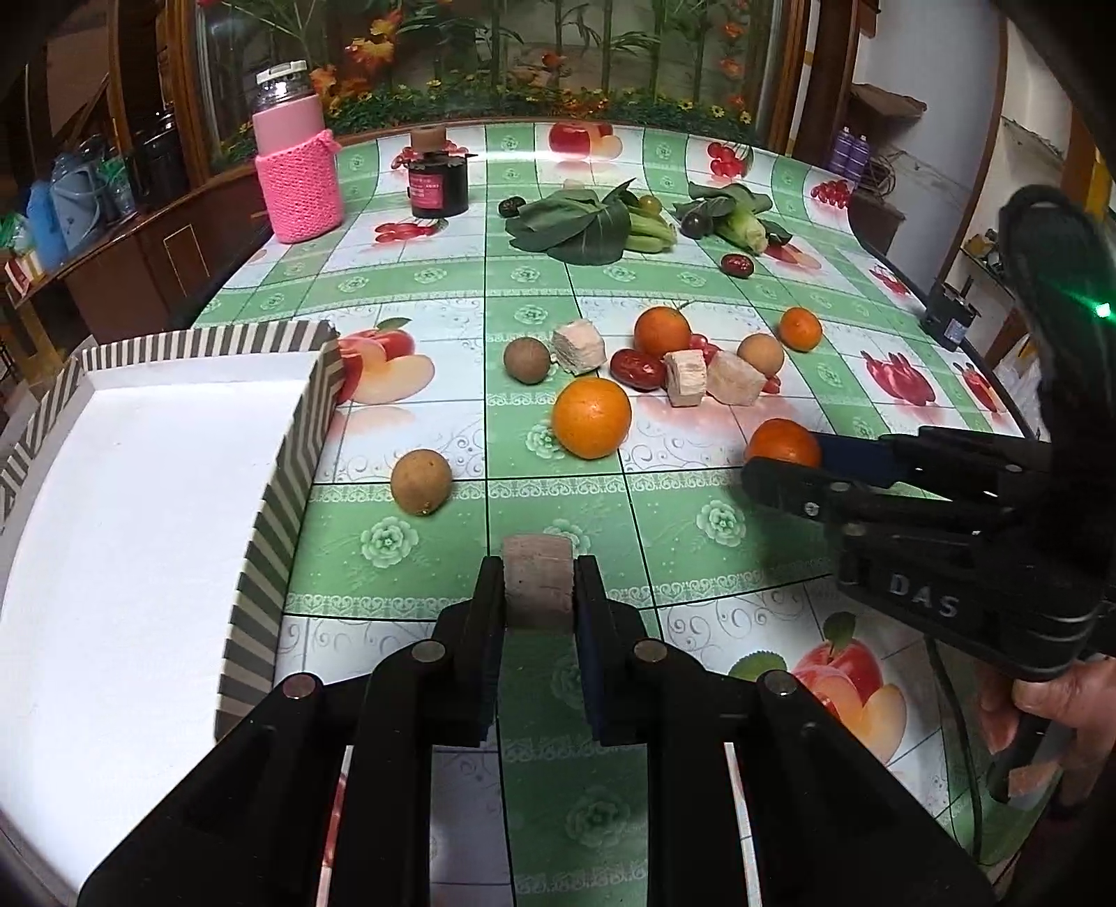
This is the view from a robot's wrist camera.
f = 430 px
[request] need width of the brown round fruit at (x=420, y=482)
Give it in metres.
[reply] 0.02 m
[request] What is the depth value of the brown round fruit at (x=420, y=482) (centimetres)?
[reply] 15 cm
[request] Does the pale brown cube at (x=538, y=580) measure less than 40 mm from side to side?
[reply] Yes
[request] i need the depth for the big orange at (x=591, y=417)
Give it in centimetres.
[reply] 17 cm
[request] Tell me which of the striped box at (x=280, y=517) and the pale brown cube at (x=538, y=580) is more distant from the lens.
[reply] The striped box
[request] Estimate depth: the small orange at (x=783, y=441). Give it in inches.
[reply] 6 in
